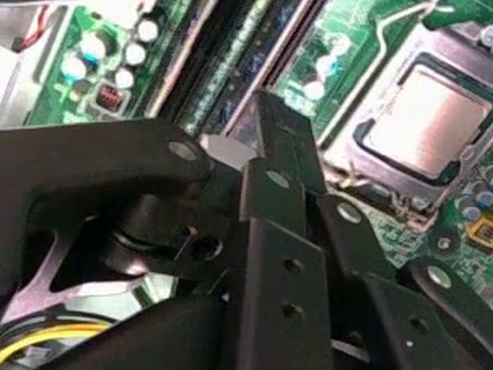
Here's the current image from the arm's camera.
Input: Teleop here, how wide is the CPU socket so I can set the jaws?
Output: 6.3 cm.
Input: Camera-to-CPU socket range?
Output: 20.7 cm.
